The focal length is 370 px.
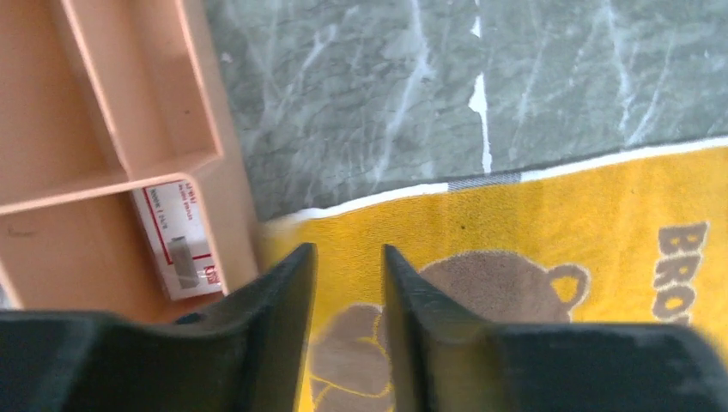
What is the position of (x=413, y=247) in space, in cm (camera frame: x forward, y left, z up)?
(22.8, -3.1, -2.4)

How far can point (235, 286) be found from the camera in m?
0.10

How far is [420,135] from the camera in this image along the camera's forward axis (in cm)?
21.0

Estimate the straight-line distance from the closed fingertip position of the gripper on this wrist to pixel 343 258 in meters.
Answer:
0.07

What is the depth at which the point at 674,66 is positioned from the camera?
223 mm

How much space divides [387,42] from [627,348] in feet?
0.62

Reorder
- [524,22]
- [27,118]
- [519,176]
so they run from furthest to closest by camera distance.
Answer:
[519,176] → [524,22] → [27,118]

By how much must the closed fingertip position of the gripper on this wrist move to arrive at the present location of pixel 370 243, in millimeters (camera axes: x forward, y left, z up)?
(74, -11, -3)

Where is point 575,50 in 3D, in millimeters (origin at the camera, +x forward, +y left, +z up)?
(211, -122, 91)

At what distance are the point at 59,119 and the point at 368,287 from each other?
6.86 inches

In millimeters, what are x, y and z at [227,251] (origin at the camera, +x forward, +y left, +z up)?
(135, 49, -16)

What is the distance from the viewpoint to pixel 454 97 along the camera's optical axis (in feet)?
0.68

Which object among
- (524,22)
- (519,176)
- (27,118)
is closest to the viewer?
(27,118)

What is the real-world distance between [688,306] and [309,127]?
1.010ft

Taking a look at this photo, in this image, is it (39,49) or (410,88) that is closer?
(39,49)

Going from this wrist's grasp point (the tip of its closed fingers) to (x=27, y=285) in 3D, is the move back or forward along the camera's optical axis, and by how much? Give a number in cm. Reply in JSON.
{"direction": "back", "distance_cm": 3.2}

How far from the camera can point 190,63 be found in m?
0.18

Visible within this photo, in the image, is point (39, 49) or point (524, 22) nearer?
point (39, 49)

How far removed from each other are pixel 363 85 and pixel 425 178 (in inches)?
2.51

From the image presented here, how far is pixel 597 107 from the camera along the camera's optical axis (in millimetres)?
222

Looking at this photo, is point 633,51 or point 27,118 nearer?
point 27,118

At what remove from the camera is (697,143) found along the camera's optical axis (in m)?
0.24

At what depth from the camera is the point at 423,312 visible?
83 mm

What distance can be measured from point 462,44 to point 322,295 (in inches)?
6.51

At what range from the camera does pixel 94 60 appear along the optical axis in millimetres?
124

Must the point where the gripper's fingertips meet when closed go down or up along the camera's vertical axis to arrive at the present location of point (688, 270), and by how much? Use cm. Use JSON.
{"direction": "down", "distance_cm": 2.8}

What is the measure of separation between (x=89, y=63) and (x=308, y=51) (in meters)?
0.10
